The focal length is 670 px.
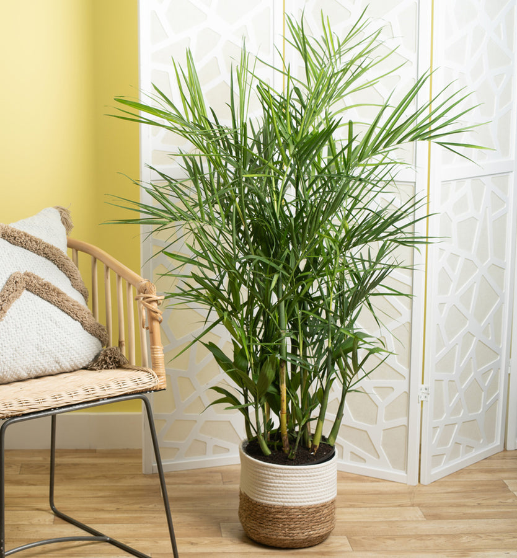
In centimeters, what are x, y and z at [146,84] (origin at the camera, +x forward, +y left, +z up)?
(214, 36, 62)

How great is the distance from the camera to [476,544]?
6.02ft

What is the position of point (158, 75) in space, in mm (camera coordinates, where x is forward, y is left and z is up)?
(2152, 322, 654)

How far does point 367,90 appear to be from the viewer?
7.05 feet

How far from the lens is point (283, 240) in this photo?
5.47 ft

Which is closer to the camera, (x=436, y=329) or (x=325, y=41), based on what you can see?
(x=325, y=41)

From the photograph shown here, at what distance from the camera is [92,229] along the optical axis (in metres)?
2.47

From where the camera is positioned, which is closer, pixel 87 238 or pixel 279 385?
pixel 279 385

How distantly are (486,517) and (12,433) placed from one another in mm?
1656

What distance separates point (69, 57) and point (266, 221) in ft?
3.83

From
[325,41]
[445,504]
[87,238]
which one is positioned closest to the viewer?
[325,41]

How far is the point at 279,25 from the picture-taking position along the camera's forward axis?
2.20 metres

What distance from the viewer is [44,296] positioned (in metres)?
1.70

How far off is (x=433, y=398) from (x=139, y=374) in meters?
1.04

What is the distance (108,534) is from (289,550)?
508 mm

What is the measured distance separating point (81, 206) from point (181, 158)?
478mm

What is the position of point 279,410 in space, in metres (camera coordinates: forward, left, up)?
(1.86, -0.06, -0.37)

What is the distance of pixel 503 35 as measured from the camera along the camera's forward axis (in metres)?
2.29

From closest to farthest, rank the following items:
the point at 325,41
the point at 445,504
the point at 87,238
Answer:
the point at 325,41
the point at 445,504
the point at 87,238

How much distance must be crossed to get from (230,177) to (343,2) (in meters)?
0.72

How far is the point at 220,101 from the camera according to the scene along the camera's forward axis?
2188 millimetres

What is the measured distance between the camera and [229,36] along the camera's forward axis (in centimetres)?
219

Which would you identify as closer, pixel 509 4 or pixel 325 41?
pixel 325 41
